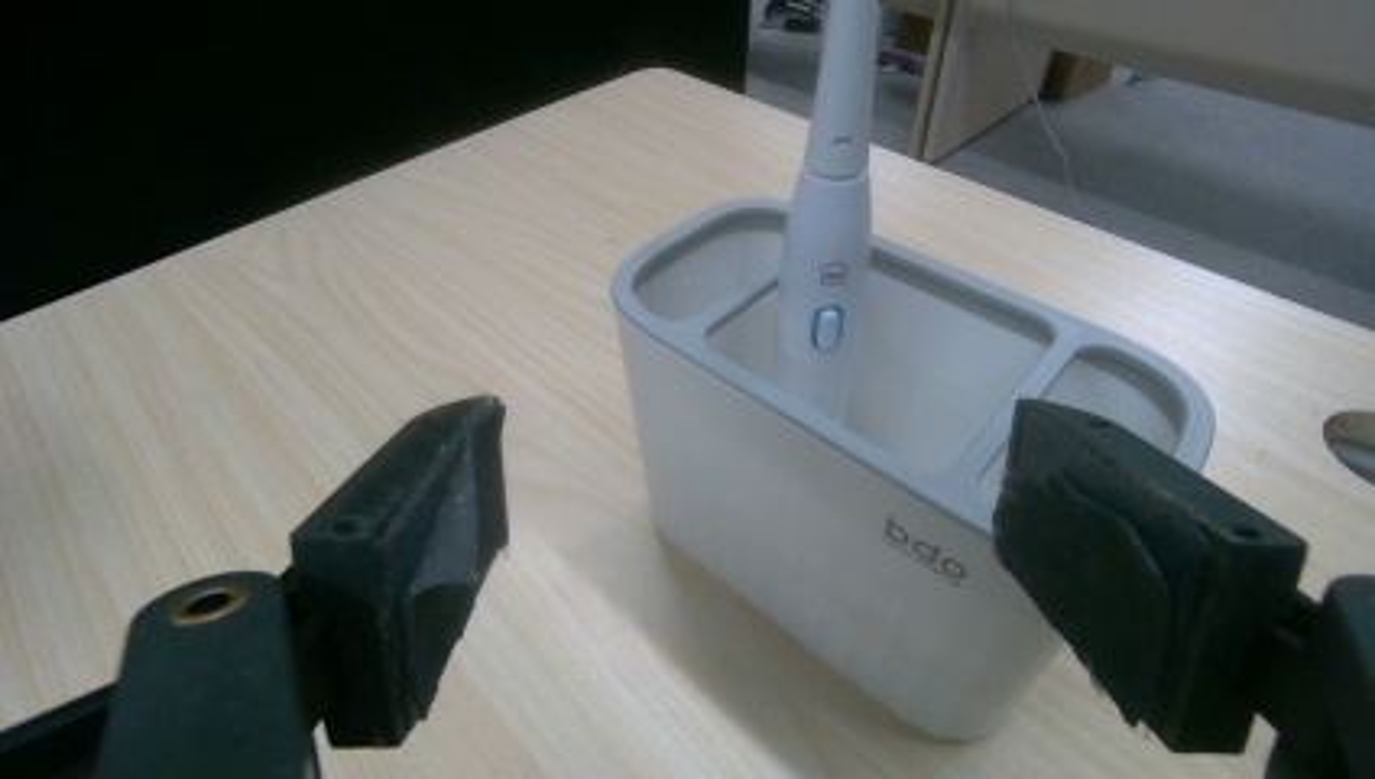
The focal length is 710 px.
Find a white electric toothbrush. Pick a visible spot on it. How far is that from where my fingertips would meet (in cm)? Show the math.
Where the fingertips would meet: at (742, 430), depth ≈ 11.2 cm
White electric toothbrush: at (822, 267), depth ≈ 18.2 cm
Ahead = object depth - fingertip depth = 18.2 - 11.2 = 7.0 cm
Right of the fingertips ≈ 2.6 cm
Down from the fingertips ≈ -3.8 cm
Straight-line distance = √(ahead² + right² + down²) = √(7.0² + 2.6² + (-3.8)²) = 8.4 cm
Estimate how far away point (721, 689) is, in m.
0.234
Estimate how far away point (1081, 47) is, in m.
1.413
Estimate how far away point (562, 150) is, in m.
0.503
